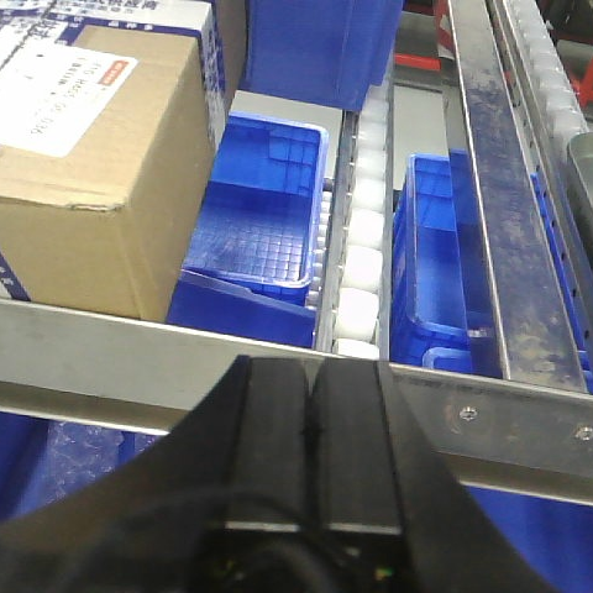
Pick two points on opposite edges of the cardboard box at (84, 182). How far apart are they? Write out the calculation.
Real size ≈ 14.6 cm
Opposite edges: (50, 303), (129, 26)
Apparent size = sqrt((129 - 50)^2 + (303 - 26)^2) = 288 px
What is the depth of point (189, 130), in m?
0.32
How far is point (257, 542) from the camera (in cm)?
7.1
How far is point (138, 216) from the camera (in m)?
0.26
